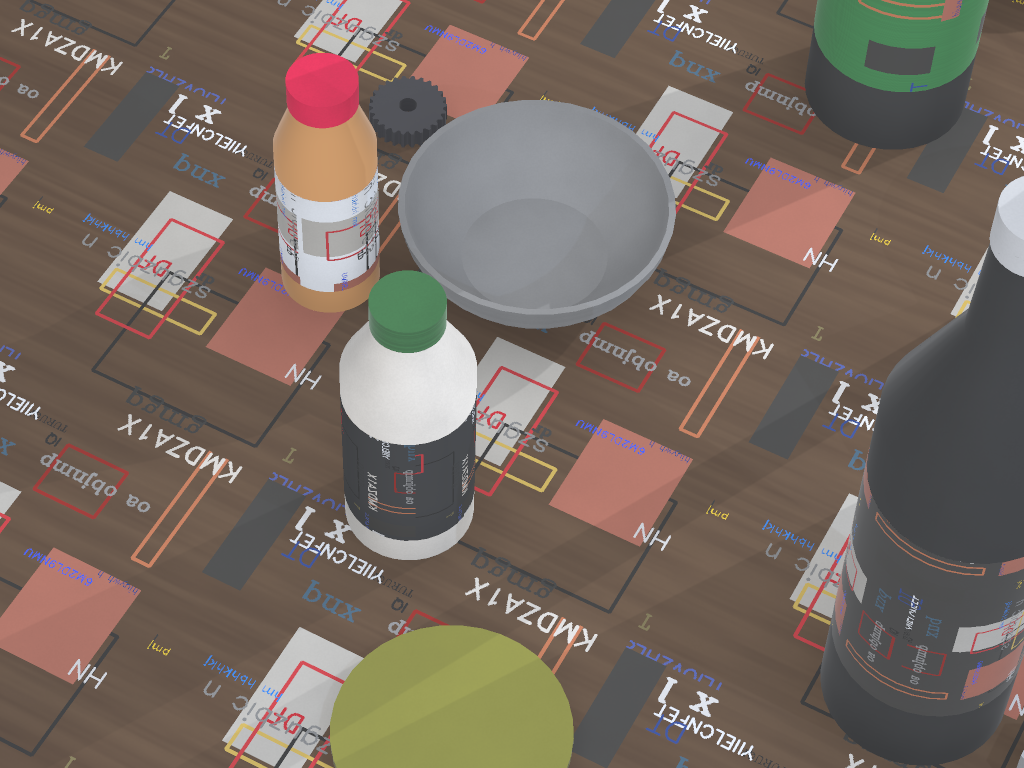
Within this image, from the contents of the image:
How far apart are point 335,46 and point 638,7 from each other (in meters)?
0.148

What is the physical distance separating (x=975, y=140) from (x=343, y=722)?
0.423 meters

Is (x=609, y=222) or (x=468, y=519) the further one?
(x=609, y=222)

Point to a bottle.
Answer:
[326, 187]

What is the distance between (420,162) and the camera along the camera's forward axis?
1251 millimetres

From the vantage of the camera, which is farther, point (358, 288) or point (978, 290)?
point (358, 288)

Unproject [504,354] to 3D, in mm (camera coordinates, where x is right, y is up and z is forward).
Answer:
(-3, 13, 1236)

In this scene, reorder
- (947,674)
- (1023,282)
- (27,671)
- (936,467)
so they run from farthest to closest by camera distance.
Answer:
(27,671) → (947,674) → (936,467) → (1023,282)

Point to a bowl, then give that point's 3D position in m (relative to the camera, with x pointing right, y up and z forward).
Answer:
(536, 212), at (0.011, 0.078, 1.279)

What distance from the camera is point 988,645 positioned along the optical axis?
1.050 meters

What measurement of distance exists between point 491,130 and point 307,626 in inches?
10.10

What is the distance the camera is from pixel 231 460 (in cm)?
120.0

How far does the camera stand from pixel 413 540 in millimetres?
1161

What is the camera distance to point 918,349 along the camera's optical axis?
0.988 m

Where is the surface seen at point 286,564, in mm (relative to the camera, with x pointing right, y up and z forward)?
(-94, -75, 1170)

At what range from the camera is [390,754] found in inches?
43.88

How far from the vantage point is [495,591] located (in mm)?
1165

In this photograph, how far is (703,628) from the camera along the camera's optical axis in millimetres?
1157

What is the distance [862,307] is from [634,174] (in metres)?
0.118
